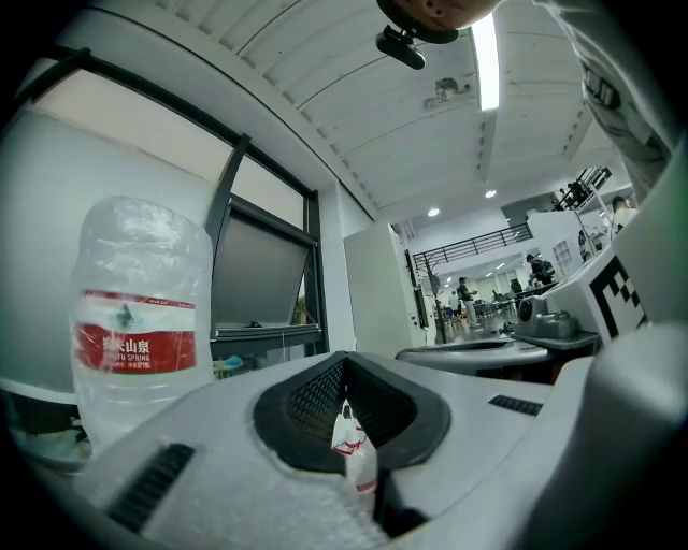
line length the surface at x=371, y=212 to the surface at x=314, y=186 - 1.13 metres
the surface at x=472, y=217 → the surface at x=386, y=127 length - 5.98 metres
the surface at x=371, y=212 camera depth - 2.51 metres
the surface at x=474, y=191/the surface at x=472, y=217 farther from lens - the surface at x=472, y=217
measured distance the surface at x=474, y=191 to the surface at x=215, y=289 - 3.40 metres
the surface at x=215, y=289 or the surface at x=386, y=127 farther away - the surface at x=386, y=127
